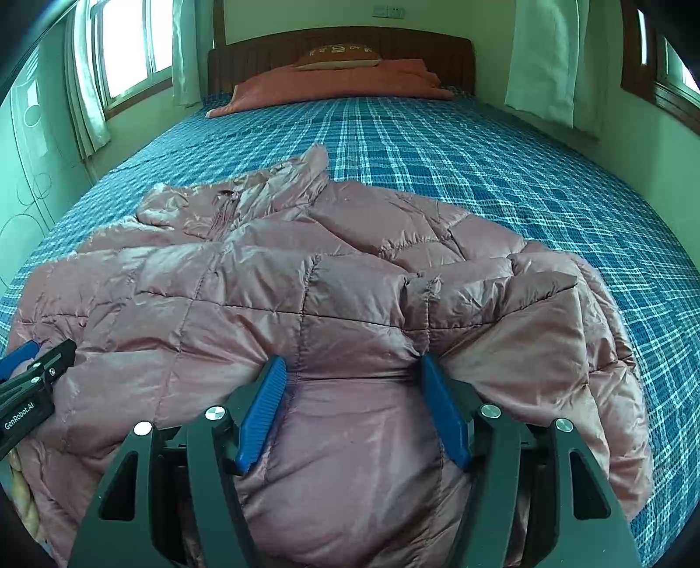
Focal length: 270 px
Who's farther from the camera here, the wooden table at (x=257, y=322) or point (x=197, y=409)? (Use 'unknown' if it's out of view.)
unknown
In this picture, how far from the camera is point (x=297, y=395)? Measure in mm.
106 millimeters
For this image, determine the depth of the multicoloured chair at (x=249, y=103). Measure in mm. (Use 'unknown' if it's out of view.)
unknown
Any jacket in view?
yes
